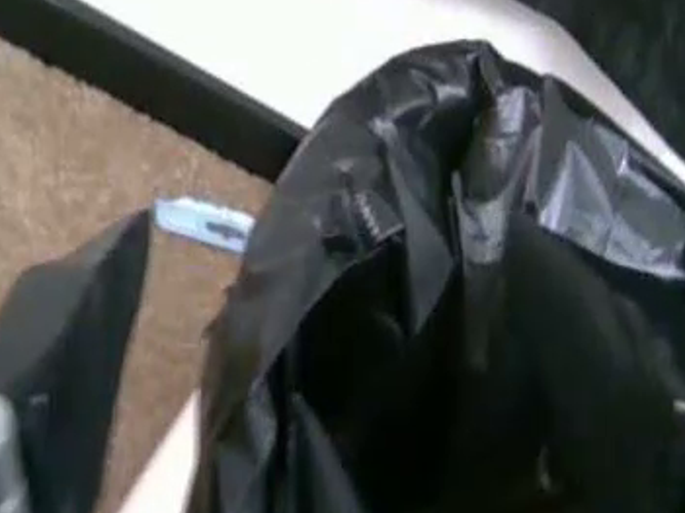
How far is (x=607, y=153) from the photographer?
241 millimetres

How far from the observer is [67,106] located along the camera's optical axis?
437 mm

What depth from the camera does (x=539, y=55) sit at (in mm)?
439

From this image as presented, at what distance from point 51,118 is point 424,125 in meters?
0.323

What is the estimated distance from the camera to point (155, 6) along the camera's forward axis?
417mm

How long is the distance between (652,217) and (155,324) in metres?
0.298

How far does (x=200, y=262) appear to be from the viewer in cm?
45.6

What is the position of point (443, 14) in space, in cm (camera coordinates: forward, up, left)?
(42.0, 11.8, -6.5)

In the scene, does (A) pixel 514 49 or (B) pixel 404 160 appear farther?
(A) pixel 514 49

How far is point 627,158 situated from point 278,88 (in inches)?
10.84

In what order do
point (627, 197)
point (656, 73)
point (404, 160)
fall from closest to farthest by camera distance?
point (404, 160) < point (627, 197) < point (656, 73)

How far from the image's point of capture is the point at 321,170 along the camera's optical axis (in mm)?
184

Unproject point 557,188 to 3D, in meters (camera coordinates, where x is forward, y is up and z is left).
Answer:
(0.230, 0.018, -0.075)

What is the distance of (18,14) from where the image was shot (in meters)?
0.413

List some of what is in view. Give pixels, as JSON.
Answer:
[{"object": "bag", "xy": [494, 367]}]

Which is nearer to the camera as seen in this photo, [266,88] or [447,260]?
[447,260]

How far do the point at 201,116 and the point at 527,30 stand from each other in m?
0.233

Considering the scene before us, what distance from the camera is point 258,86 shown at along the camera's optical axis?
0.464 m
